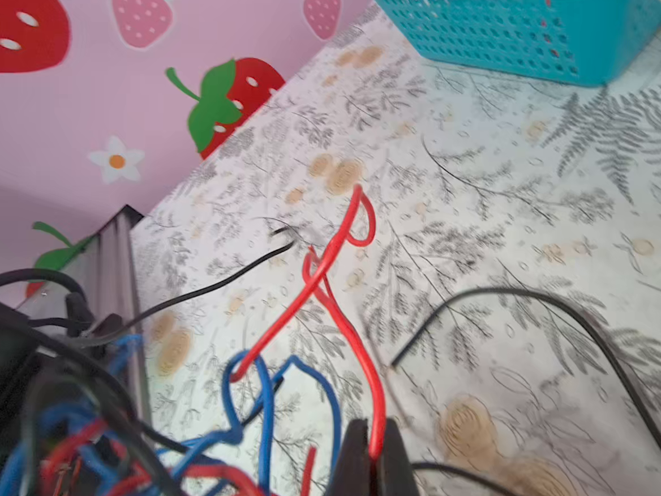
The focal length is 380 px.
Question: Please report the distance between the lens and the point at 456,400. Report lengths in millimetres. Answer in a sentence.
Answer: Its depth is about 192 mm.

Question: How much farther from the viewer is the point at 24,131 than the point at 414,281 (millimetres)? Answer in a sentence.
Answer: My estimate is 253 mm.

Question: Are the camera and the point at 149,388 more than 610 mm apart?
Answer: No.

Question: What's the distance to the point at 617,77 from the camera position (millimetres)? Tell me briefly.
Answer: Maybe 230 mm.

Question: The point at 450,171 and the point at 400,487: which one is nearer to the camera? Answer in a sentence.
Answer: It looks like the point at 400,487 is nearer.

